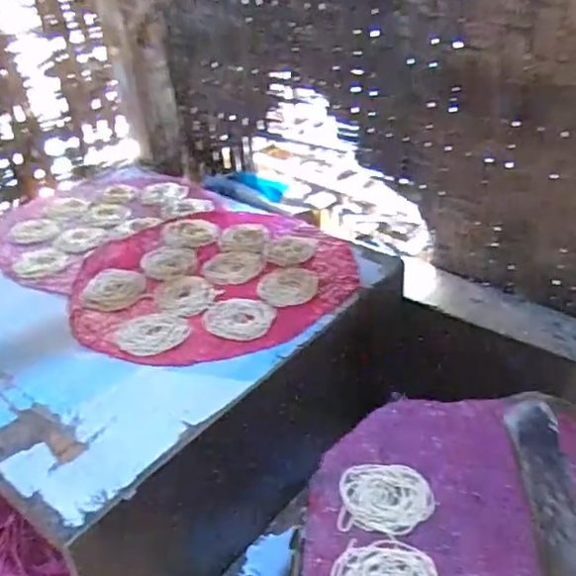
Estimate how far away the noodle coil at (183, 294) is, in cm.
73.2
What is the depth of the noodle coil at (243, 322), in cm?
68.7
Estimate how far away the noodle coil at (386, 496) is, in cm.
51.5
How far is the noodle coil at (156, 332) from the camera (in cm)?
66.7
